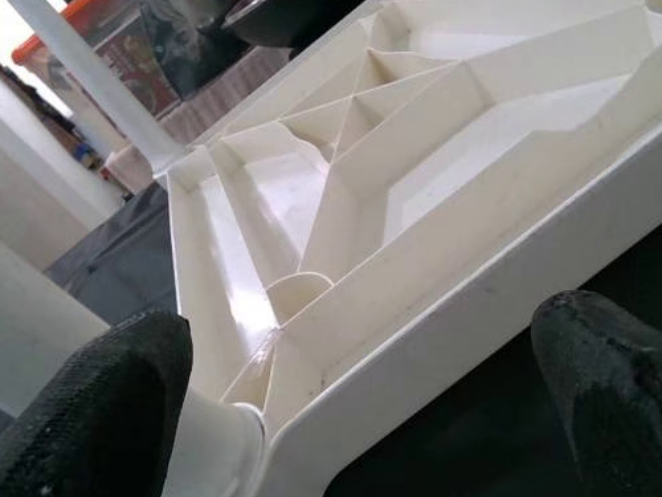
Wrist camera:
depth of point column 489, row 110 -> 28.1 cm
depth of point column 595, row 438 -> 8.0 cm
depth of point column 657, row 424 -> 6.5 cm
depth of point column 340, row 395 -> 15.7 cm
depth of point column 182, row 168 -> 43.8 cm
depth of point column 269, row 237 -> 30.4 cm
